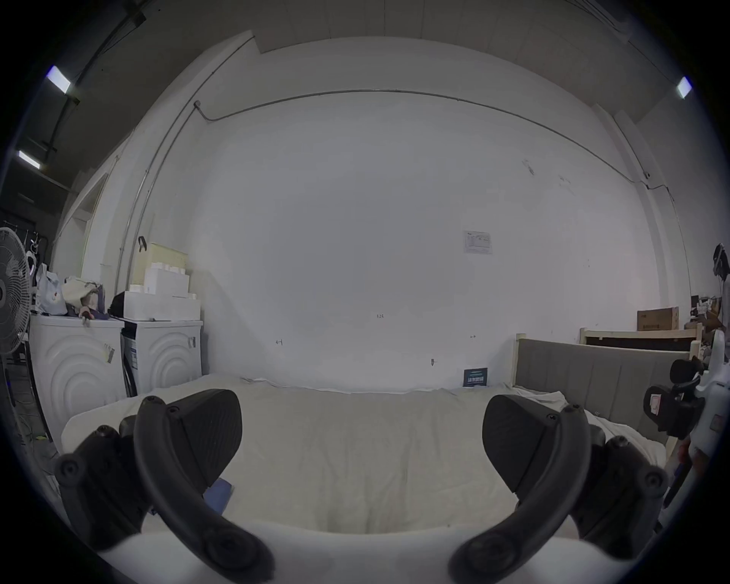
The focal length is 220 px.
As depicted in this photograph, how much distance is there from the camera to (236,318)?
1340mm

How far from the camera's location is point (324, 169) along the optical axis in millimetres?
1423

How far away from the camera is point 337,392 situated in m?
1.132

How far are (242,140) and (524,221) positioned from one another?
2.594 metres

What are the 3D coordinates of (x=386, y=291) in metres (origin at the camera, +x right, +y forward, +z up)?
(0.127, 1.325, 0.006)

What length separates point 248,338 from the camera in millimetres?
1321

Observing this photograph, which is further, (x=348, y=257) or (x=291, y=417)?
(x=348, y=257)

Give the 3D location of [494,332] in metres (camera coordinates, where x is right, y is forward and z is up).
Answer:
(0.873, 1.273, -0.266)

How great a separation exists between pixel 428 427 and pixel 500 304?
99.1 centimetres

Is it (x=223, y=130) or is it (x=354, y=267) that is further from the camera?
(x=223, y=130)

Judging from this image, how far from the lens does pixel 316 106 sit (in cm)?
150.7

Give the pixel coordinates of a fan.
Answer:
(12, 292)

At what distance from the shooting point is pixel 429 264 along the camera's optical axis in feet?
4.389

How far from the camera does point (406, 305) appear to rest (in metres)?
1.313

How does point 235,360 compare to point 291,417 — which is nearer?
point 291,417

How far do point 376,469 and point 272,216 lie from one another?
156.4 centimetres

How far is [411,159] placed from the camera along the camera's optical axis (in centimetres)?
142.4

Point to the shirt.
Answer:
[218, 494]

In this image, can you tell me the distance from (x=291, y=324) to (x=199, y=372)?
0.787m
